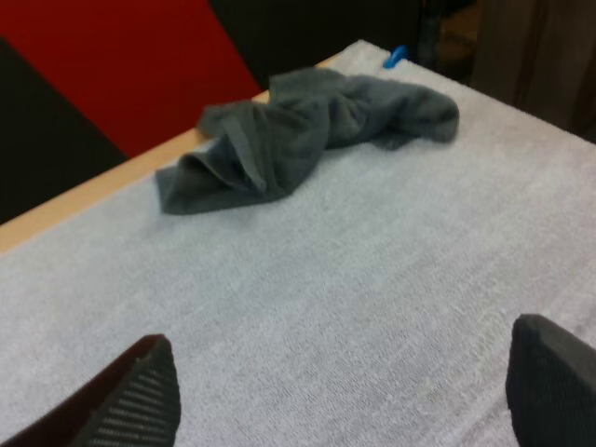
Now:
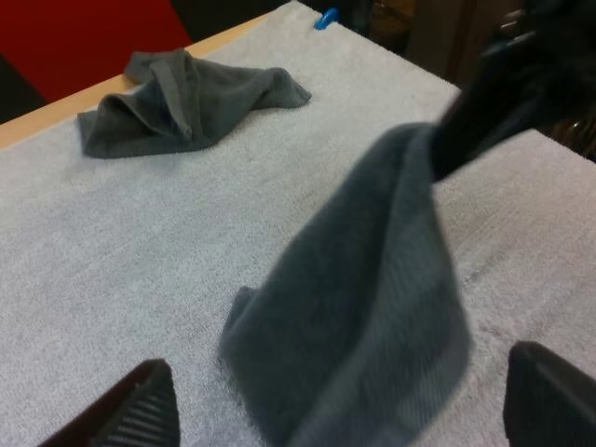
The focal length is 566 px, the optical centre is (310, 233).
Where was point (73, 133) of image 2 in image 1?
[151, 191]
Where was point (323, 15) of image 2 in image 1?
[392, 53]
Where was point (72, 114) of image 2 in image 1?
[150, 170]
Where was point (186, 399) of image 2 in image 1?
out of view
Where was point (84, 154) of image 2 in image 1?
[163, 211]
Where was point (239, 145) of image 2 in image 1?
[314, 194]
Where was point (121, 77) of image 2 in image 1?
[195, 132]
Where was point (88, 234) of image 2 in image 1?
[169, 293]
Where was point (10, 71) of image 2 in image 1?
[88, 127]
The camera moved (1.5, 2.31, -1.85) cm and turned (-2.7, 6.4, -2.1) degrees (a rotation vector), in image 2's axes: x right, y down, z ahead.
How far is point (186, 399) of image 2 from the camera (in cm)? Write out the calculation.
In image 1: out of view, so can't triangulate
Estimated depth ≈ 40.2 cm
